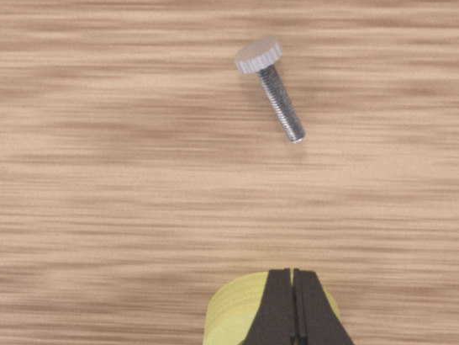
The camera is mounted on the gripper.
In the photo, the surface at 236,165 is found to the left of the gripper.
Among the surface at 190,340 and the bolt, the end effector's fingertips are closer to the bolt.
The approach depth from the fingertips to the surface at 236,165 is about 8.2 centimetres.
